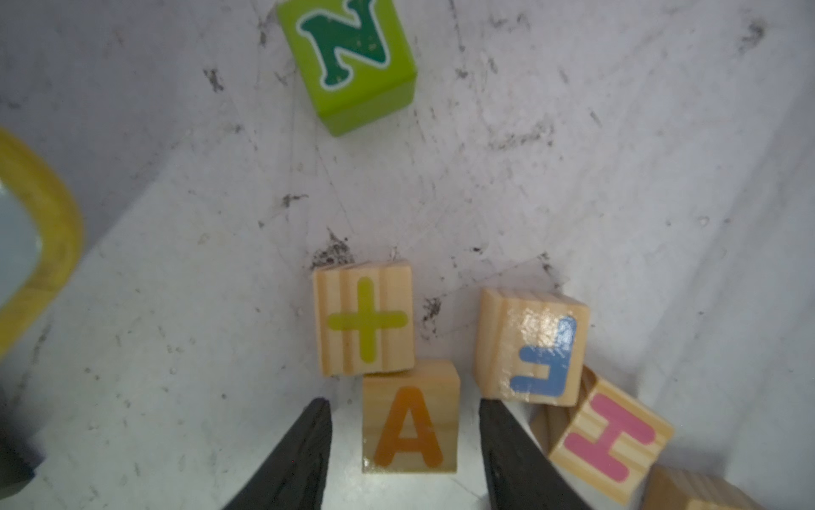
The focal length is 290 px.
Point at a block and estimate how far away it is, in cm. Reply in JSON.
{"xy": [410, 420], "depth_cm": 8.9}
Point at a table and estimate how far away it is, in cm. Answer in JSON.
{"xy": [176, 309], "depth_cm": 9.9}
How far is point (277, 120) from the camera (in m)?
0.09
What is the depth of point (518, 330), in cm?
8.7
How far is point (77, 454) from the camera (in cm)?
10.2
